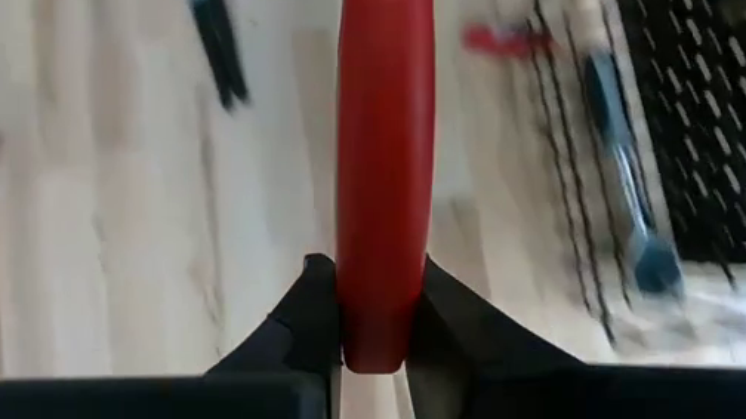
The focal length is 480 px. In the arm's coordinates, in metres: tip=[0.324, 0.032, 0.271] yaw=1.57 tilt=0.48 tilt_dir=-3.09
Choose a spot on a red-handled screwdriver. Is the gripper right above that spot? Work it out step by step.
Red-handled screwdriver: pixel (384, 132)
Going straight down, the gripper lands at: (368, 274)
Offset right in the picture ~ 0.000 m
Offset up in the picture ~ 0.023 m
Picture right, in the arm's axes = (cos(yaw), sin(yaw)) = (cos(1.57), sin(1.57)) = (0.001, 1.000)
Picture up, in the arm's axes = (-sin(yaw), cos(yaw)) = (-1.000, 0.001)
Move = offset right * picture right + offset up * picture up = 0.000 * (0.001, 1.000) + 0.023 * (-1.000, 0.001) = (-0.023, 0.000) m
Goal = tip + move = (0.324, 0.032) + (-0.023, 0.000) = (0.301, 0.032) m
Length of the move = sqrt((-0.023)**2 + 0.000**2) = 0.023 m
Lined up (within 0.02 m)? 0.023 >= 0.02, so no
